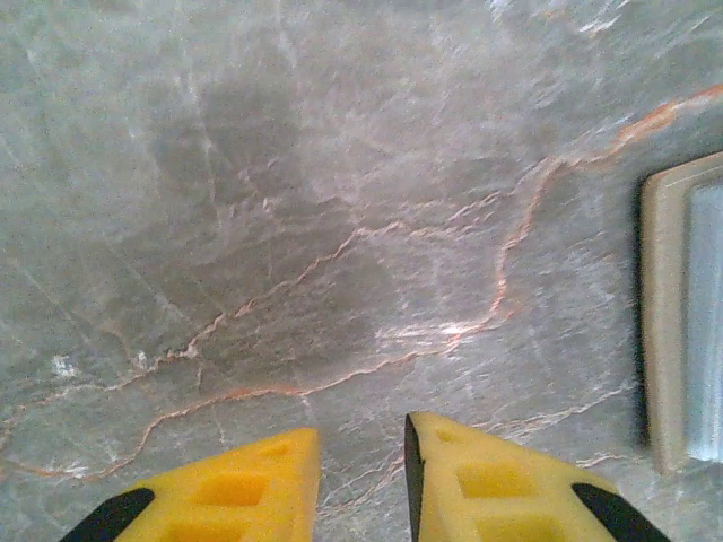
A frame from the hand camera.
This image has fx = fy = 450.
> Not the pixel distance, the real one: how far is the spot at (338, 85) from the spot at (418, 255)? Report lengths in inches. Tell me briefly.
approx 1.8 in
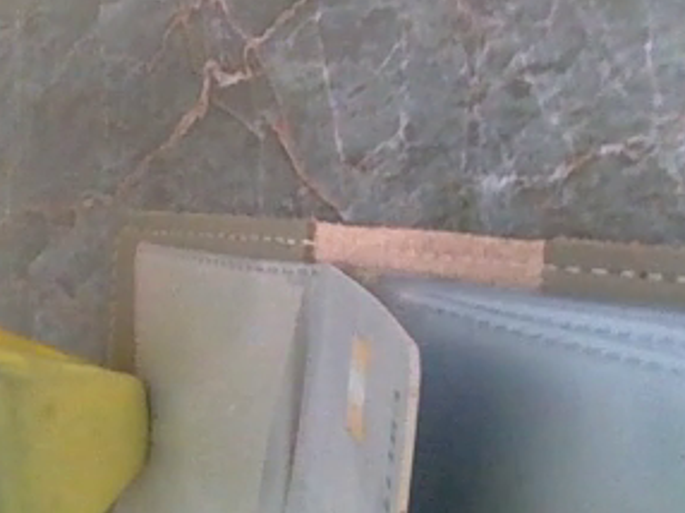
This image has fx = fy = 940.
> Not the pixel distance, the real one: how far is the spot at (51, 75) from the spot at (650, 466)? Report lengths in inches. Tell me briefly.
approx 6.5 in
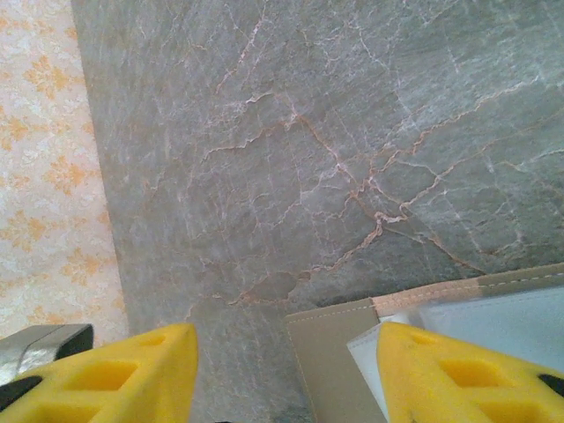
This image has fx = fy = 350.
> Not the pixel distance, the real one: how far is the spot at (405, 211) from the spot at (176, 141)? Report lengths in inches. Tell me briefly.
approx 7.9 in
